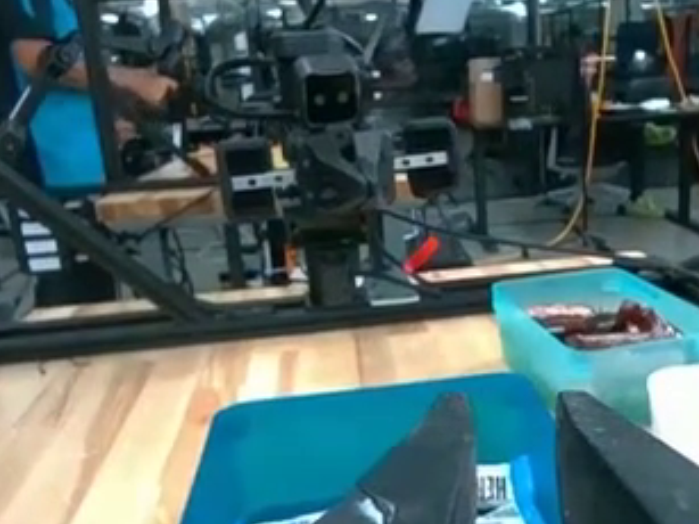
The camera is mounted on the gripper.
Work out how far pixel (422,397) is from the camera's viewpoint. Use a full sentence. The depth of pixel (422,397) is 44.6 cm.
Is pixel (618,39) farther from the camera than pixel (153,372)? yes
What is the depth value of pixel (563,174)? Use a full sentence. The camera sees pixel (563,174) at a depth of 445.8 cm.
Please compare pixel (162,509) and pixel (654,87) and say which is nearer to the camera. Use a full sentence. From the camera's viewpoint, the closer of pixel (162,509) and pixel (654,87) is pixel (162,509).
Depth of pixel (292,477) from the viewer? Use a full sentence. The range from the camera to pixel (292,477) is 45.2 cm.
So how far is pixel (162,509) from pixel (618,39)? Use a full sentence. Pixel (162,509) and pixel (618,39) sit about 445.0 cm from each other.
